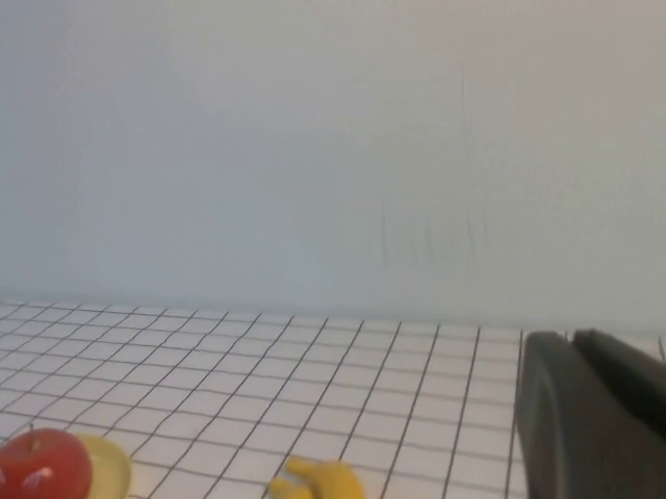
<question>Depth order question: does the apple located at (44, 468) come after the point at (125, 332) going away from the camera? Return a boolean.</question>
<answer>false</answer>
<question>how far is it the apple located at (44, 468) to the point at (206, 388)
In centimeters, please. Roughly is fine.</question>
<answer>25 cm</answer>
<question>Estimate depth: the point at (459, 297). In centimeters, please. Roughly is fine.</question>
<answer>76 cm</answer>
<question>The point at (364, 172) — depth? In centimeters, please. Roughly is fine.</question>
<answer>73 cm</answer>
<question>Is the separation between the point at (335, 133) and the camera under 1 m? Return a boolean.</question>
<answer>true</answer>
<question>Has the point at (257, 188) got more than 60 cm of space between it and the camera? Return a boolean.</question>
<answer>true</answer>
